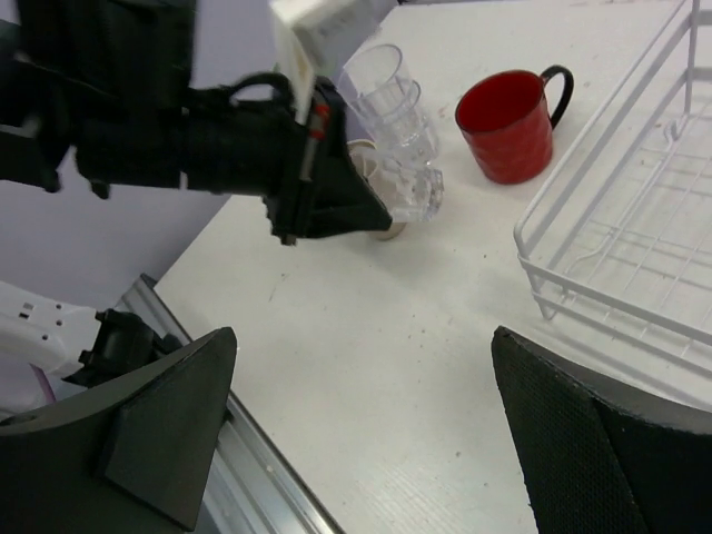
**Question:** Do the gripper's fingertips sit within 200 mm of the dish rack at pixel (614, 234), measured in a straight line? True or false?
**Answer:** False.

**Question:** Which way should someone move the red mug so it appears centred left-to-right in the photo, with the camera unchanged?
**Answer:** Left.

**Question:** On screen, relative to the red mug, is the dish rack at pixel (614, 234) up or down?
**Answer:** Down.

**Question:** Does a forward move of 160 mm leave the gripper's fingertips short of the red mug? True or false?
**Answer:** True.

